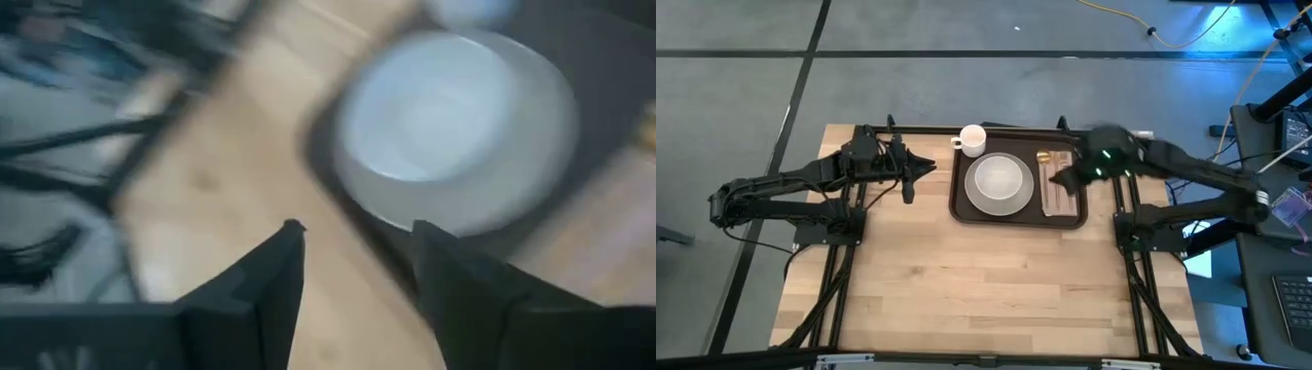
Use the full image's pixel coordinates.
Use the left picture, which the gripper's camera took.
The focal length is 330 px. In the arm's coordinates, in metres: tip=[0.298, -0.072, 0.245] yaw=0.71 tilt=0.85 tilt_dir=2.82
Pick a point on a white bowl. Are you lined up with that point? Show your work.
White bowl: at (452, 103)
Where the gripper would land if lowered vertically: (473, 281)
Error right in the picture ≈ 0.008 m, after correcting for the viewing angle (in raw pixels, the point is left of the landing spot)
Error up in the picture ≈ 0.181 m
Picture right, in the arm's axes = (cos(yaw), sin(yaw)) = (cos(0.71), sin(0.71)) = (0.758, 0.652)
Picture up, in the arm's axes = (-sin(yaw), cos(yaw)) = (-0.652, 0.758)
Move = error right × picture right + error up × picture up = 0.008 × (0.758, 0.652) + 0.181 × (-0.652, 0.758) = (-0.112, 0.142) m
Goal = tip + move = (0.298, -0.072) + (-0.112, 0.142) = (0.186, 0.070) m
Distance to move = √((-0.112)² + 0.142²) = 0.181 m
Lined up (within 0.02 m)? 0.181 ≥ 0.02, so no
